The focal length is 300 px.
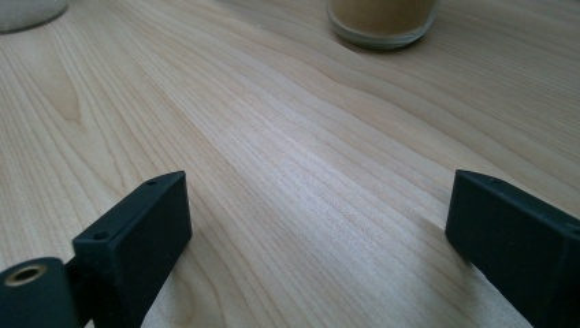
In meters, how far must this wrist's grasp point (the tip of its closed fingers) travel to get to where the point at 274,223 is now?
0.022

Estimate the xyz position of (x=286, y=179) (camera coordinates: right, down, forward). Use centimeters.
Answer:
(-0.1, 0.6, 13.0)

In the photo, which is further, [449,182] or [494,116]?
[494,116]

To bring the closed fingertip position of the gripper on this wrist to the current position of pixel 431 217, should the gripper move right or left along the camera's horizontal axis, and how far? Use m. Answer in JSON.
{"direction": "right", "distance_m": 0.049}

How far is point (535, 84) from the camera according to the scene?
0.176 m

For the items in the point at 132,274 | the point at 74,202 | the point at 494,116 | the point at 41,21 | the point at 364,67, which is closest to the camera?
the point at 132,274

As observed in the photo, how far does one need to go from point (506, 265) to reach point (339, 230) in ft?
0.180

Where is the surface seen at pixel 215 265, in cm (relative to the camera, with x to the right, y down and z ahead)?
(-2.6, 3.6, 10.7)

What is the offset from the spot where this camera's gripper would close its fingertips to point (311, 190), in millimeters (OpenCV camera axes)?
(1, 3, 15)

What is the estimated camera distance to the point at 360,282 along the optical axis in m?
0.104

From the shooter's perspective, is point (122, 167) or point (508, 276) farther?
point (122, 167)

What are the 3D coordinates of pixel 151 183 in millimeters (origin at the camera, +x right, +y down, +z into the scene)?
(-37, 5, 80)

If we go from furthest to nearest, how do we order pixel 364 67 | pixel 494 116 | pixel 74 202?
pixel 364 67 → pixel 494 116 → pixel 74 202

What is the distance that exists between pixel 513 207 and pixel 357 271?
2.13 inches

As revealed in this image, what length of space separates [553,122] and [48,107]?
10.54 inches

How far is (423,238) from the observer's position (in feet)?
0.376

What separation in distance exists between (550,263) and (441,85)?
0.135 meters

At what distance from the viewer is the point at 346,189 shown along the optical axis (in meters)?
0.128

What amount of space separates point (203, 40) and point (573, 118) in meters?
0.223

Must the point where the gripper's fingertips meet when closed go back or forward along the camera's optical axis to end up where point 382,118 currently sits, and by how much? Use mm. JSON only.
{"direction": "forward", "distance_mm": 43}

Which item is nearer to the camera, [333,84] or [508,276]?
[508,276]

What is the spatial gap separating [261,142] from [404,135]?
0.232 ft

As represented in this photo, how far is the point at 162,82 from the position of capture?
0.171 m

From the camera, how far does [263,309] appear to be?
0.098 metres

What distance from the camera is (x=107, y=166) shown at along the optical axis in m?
0.133

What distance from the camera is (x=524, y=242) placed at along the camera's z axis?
0.222 ft

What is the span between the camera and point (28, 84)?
169 mm
